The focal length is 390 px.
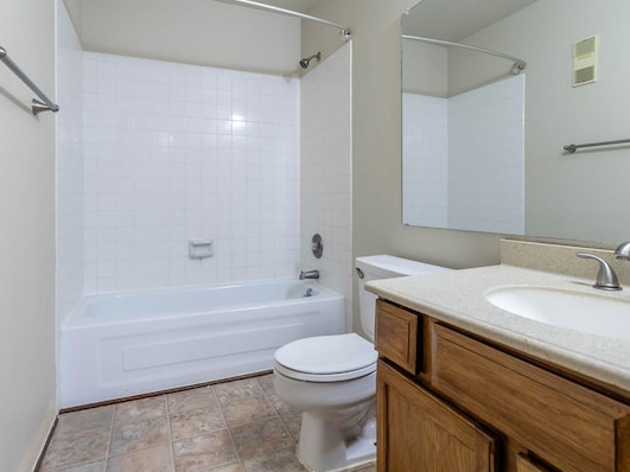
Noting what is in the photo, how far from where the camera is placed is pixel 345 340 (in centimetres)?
169

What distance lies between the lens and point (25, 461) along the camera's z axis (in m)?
1.43

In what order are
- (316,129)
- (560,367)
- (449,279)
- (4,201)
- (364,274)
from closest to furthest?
(560,367) < (449,279) < (4,201) < (364,274) < (316,129)

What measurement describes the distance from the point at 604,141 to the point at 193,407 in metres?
2.04

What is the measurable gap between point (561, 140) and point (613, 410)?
930 millimetres

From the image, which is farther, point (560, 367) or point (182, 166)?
point (182, 166)

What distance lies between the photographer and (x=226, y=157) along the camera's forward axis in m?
2.99

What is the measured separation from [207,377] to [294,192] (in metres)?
1.54

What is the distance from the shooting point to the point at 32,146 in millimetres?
1566

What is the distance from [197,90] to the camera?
9.48 feet

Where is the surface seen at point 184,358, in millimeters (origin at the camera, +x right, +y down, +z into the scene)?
(-721, 684, 2222)

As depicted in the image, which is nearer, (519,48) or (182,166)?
(519,48)

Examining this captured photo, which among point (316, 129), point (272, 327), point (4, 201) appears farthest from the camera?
point (316, 129)

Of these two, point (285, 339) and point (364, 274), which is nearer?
point (364, 274)

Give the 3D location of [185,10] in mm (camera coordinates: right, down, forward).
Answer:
(-909, -1599, 2824)

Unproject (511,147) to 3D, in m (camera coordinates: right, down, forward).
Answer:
(0.70, -0.31, 1.34)

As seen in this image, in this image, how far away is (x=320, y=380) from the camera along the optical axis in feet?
4.53

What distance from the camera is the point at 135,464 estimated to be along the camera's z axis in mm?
1561

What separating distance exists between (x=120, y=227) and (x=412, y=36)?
219 cm

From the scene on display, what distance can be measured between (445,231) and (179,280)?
202 centimetres

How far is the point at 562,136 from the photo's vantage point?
45.2 inches

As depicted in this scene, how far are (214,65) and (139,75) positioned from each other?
0.51 meters

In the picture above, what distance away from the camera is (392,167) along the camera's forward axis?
6.50 ft
